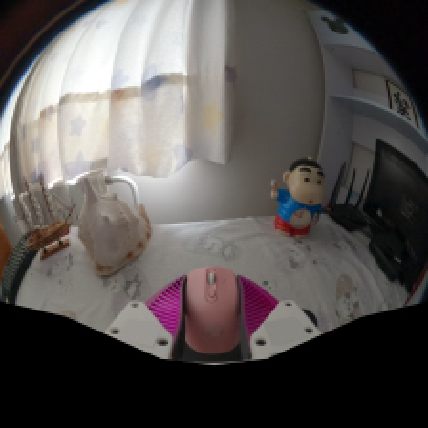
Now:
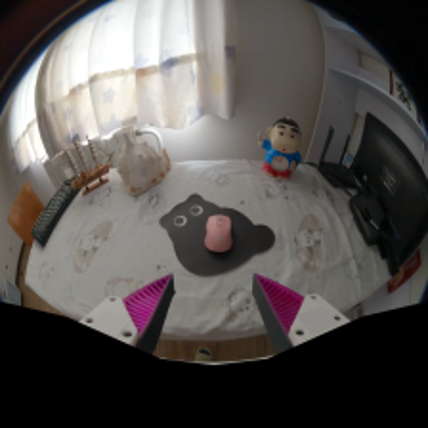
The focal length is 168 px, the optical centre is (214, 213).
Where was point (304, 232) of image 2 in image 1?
[343, 299]
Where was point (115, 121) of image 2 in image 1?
[82, 161]
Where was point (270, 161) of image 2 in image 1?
[288, 217]
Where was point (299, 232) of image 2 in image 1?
[337, 301]
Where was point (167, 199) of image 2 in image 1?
[151, 287]
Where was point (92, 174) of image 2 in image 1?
[48, 234]
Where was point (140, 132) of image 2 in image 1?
[111, 180]
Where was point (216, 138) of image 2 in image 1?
[206, 190]
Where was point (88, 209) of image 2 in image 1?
[47, 283]
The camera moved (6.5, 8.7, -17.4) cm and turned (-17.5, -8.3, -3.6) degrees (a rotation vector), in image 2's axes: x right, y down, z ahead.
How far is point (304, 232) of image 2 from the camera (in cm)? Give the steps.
In image 1: (343, 299)
Lens distortion: too large to triangulate
Depth ≈ 43.6 cm
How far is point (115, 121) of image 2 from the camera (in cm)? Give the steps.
In image 1: (82, 161)
Lens distortion: too large to triangulate
Depth ≈ 63.4 cm
